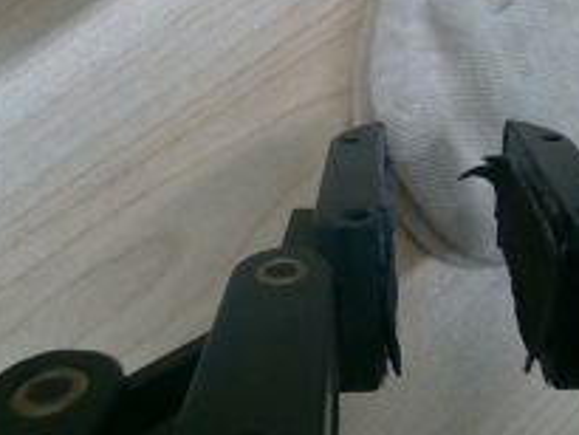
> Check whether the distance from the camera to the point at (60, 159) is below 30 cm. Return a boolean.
True
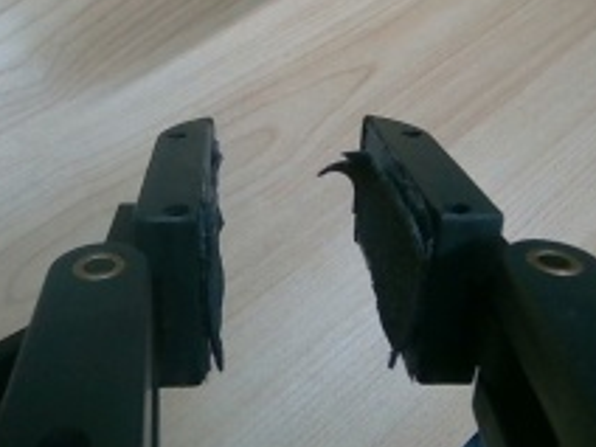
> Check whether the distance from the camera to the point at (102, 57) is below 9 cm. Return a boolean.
False
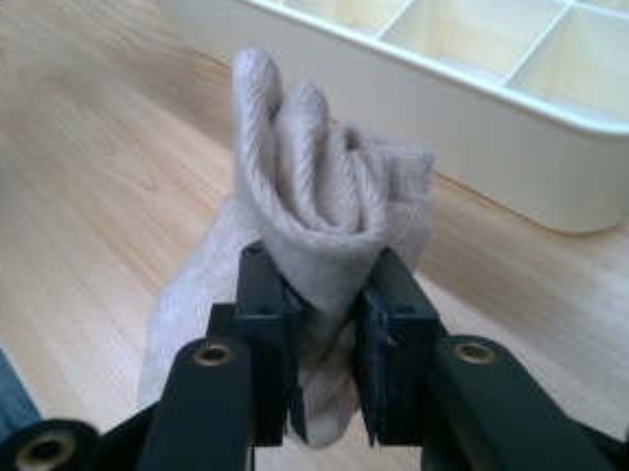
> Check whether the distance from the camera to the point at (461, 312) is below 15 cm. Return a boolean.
False
